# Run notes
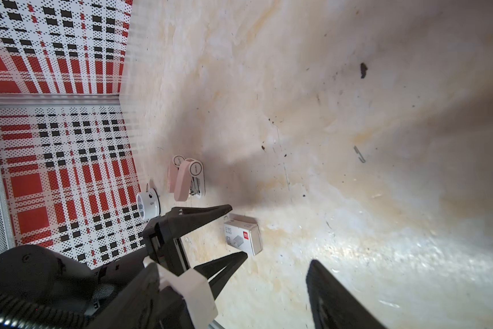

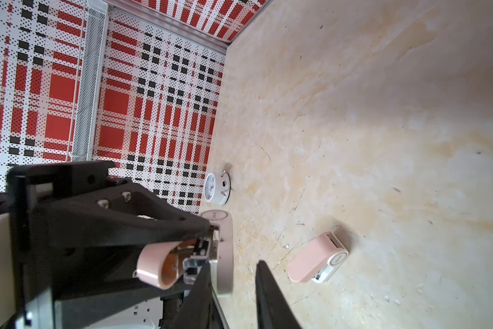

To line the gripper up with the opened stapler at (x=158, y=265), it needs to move 3.7 cm to the left.
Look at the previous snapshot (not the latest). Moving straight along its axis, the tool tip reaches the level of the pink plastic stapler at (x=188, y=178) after 20.7 cm.
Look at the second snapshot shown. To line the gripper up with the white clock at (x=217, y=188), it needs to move 3.2 cm to the left.
